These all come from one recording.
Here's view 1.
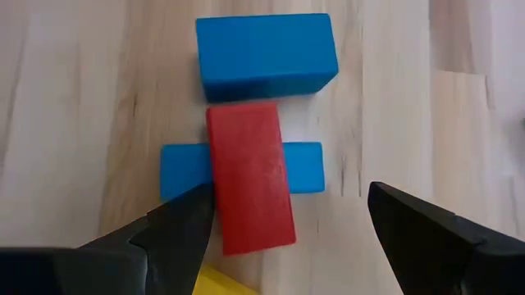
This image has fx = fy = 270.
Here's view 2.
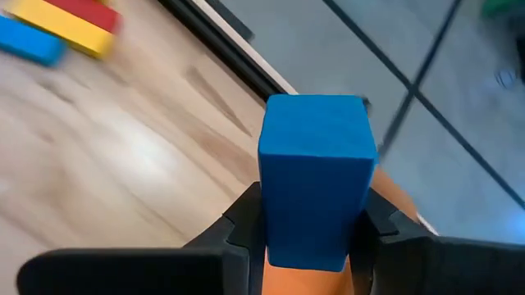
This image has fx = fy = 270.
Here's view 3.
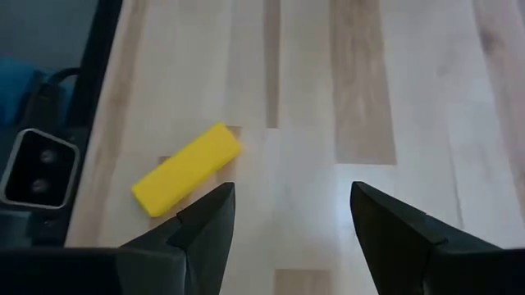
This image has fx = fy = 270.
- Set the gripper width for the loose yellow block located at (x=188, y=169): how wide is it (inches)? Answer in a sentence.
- The estimated width of the loose yellow block located at (x=188, y=169) is 1.0 inches.
